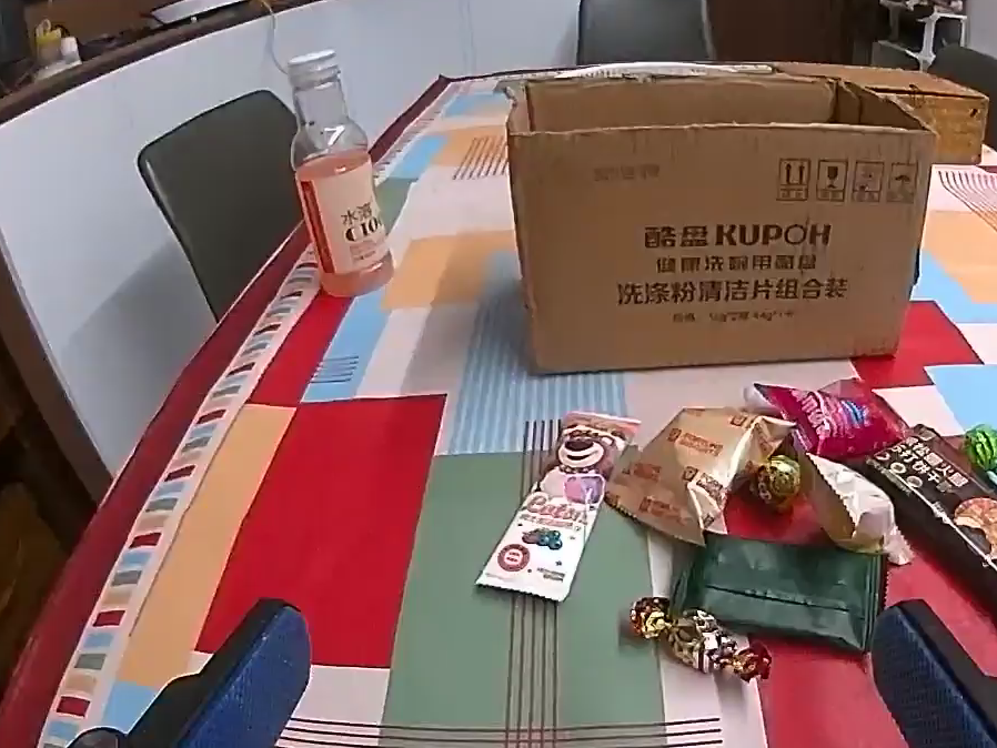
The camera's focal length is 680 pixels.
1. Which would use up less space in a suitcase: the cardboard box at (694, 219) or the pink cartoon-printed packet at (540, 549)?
the pink cartoon-printed packet
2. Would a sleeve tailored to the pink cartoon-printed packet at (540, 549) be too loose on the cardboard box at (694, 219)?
no
